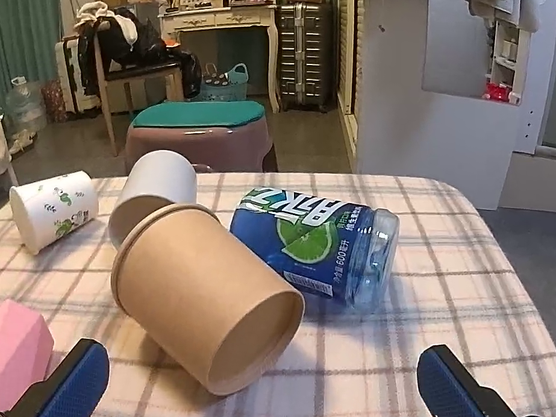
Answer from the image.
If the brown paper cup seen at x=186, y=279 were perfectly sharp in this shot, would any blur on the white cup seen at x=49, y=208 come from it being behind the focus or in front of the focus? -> behind the focus
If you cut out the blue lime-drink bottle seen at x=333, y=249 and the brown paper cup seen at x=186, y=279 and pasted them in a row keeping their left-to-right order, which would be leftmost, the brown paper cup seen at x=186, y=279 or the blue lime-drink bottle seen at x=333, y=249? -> the brown paper cup
